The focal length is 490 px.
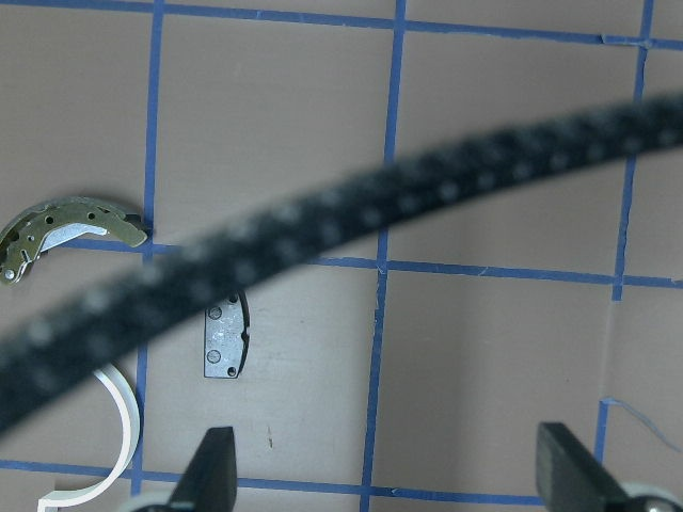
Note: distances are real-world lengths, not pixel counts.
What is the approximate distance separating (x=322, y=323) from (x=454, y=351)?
138mm

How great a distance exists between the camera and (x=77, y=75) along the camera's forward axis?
1.613 feet

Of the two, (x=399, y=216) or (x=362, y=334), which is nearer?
(x=399, y=216)

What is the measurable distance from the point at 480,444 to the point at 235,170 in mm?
379

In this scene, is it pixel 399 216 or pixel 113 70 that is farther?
pixel 113 70

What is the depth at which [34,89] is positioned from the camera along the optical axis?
1.615 feet

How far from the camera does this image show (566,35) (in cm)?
48.9

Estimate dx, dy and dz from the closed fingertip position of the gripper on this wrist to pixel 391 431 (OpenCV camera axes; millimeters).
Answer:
(36, 123, 354)

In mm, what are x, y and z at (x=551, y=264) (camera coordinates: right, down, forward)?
(210, 6, 504)

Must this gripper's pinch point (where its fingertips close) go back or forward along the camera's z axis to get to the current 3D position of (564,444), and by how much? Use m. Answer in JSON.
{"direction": "back", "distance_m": 0.031}

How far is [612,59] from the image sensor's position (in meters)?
0.49

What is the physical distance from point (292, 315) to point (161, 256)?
14.6 cm

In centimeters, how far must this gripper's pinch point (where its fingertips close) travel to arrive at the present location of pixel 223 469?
5.3

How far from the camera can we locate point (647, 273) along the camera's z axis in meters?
0.51

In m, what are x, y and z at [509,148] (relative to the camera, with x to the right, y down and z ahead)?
(0.087, -0.057, 0.260)

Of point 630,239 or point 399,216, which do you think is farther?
point 630,239

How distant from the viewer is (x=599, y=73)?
0.49 m

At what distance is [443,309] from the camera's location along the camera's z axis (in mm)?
507

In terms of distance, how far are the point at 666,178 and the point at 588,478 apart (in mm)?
487

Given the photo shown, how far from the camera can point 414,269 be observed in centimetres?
50.4

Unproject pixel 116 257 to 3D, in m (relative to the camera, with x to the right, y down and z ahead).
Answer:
(-0.231, 0.000, 0.503)

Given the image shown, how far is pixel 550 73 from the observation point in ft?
1.61

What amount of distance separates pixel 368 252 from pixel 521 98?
21.6 centimetres

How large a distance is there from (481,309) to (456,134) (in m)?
0.18

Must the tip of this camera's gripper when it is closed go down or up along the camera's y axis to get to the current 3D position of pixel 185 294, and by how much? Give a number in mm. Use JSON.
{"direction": "up", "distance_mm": 45}
